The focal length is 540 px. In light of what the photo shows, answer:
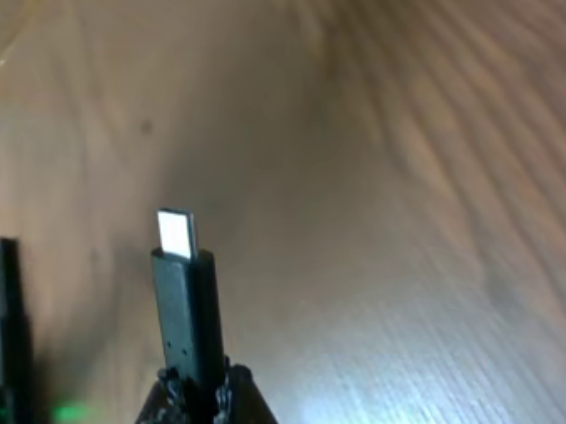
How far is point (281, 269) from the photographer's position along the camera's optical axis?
1.031ft

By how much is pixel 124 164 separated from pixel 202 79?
0.108 meters

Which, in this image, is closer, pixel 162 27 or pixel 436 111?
pixel 436 111

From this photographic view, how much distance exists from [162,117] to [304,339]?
0.230m

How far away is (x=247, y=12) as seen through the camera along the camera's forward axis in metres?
0.394

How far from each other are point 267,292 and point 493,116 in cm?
14.6

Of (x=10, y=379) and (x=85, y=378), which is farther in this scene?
(x=10, y=379)

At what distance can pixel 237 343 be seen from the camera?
0.321m

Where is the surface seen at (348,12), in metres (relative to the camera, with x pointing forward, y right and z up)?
(0.330, 0.036, 0.117)

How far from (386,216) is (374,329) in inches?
2.19

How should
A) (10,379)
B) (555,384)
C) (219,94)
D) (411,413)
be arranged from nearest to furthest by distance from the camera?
(555,384)
(411,413)
(219,94)
(10,379)

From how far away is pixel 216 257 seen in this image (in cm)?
35.1

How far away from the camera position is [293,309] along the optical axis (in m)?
0.302

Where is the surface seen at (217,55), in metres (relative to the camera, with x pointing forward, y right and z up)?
(0.404, -0.049, 0.116)

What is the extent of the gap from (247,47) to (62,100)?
0.294 metres

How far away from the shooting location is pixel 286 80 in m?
0.350

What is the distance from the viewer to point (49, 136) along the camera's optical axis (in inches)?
22.71

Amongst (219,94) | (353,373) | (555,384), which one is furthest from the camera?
(219,94)

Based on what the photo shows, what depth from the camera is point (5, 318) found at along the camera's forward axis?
19.52 inches

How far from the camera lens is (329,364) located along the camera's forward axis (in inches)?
10.97

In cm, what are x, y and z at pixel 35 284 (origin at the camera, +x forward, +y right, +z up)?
(51.3, -24.9, -7.3)

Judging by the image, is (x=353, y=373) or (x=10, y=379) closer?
(x=353, y=373)

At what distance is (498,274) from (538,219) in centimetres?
2.7
